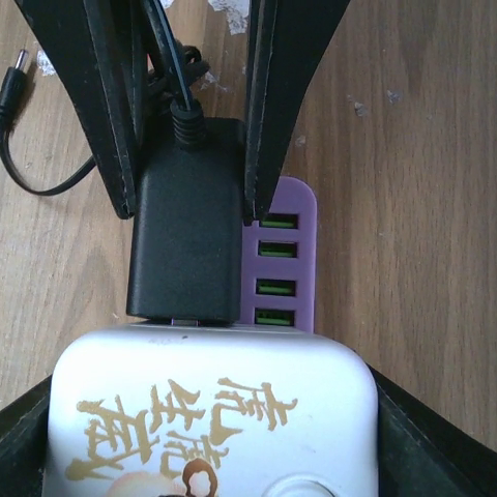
Where in the image can you see a loose lead?
Answer: x=11, y=98
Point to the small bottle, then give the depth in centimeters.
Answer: I don't see the small bottle anywhere in the frame.
